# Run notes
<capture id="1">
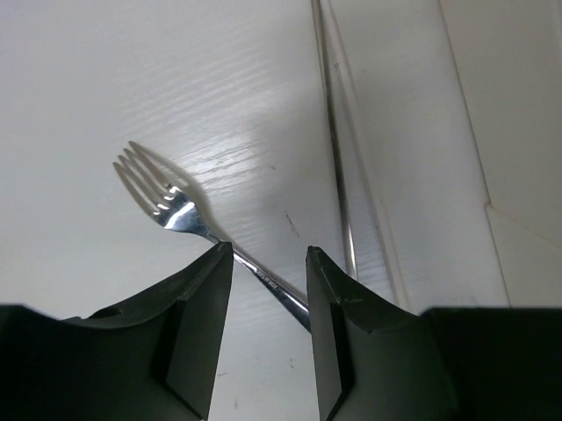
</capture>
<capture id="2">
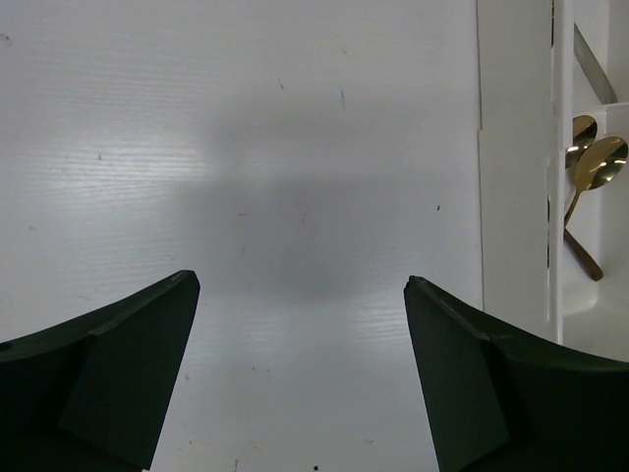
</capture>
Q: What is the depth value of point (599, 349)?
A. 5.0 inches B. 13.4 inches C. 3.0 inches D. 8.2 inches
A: B.
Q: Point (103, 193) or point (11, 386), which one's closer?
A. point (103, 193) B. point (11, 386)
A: B.
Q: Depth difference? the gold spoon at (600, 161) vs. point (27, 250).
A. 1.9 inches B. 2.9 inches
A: A.
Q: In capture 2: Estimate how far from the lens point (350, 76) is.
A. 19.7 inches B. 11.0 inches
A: B.
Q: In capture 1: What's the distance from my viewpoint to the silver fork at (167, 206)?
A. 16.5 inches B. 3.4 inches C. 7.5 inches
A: C.
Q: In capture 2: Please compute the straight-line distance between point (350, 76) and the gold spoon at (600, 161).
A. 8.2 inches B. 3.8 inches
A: A.
